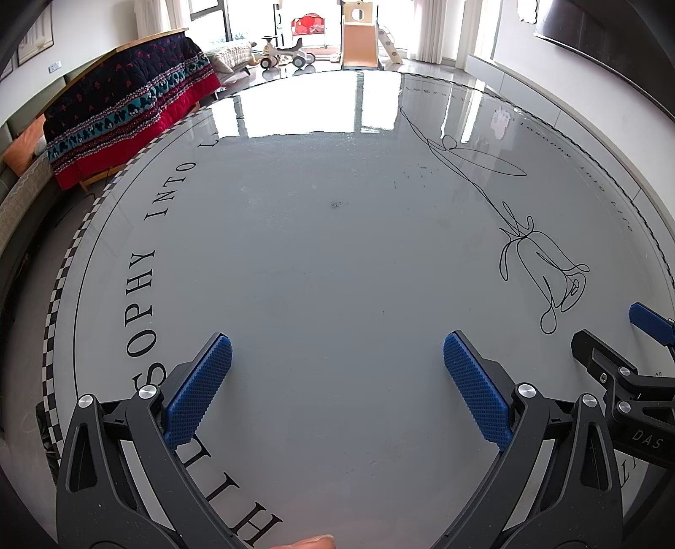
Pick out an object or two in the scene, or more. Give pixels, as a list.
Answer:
- quilt [126, 110]

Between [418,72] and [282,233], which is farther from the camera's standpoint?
[418,72]

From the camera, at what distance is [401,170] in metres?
0.196

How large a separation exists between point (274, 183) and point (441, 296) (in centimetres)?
14.2

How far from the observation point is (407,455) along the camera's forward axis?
8.8 centimetres

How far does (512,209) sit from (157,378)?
0.268 m

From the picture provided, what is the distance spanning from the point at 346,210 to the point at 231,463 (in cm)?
15.9

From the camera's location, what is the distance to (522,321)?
0.121m

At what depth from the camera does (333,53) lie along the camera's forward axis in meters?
2.099

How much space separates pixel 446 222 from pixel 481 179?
80mm

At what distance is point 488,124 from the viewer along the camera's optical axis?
27.9cm

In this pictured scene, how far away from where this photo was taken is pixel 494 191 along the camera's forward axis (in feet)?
0.617

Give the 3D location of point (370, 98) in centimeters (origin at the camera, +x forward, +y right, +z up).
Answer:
(30.0, 4.2, 23.8)

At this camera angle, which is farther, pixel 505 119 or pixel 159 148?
pixel 505 119

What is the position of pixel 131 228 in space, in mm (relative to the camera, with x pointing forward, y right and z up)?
(162, -172, 35)

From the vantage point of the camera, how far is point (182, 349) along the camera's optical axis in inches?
4.41

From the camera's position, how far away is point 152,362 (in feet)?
0.348

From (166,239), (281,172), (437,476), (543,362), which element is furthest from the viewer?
(281,172)
